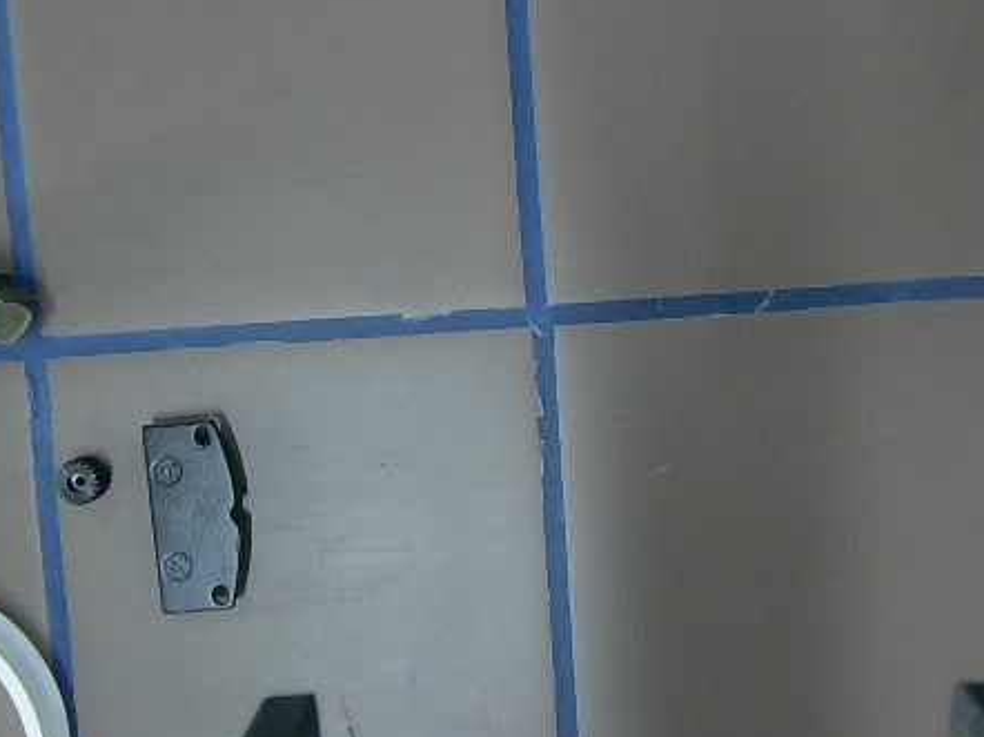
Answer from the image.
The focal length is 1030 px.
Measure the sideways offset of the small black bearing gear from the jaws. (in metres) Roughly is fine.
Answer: 0.23m to the left
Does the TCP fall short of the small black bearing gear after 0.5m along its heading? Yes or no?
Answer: no
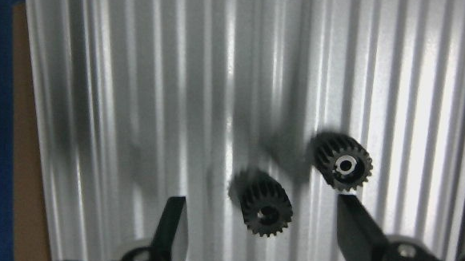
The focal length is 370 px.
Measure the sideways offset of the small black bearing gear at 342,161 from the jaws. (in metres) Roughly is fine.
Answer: 0.04m to the right
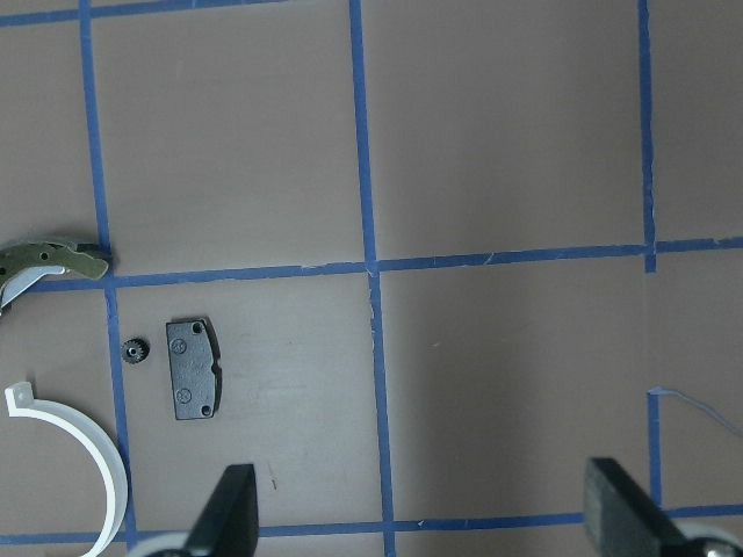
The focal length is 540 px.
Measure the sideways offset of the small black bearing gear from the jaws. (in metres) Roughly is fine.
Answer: 0.23m to the left
